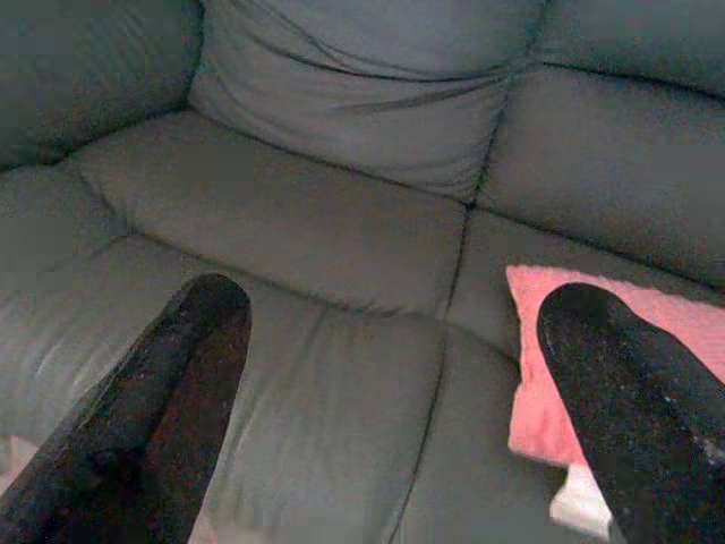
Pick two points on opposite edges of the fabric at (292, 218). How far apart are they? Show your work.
Physical size: about 52.5 cm
Edges: (85, 148), (453, 272)
Apparent size = sqrt((453 - 85)^2 + (272 - 148)^2) = 388 px
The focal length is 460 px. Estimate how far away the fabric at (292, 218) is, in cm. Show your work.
Distance from the camera = focal length * physical size / apparent size = 460 * 52.5 / 388 = 62.2 cm
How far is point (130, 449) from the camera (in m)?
0.056
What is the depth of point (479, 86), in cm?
69.3
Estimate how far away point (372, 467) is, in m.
0.379
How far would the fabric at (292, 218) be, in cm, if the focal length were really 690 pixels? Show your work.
Distance from the camera = focal length * physical size / apparent size = 690 * 52.5 / 388 = 93.4 cm
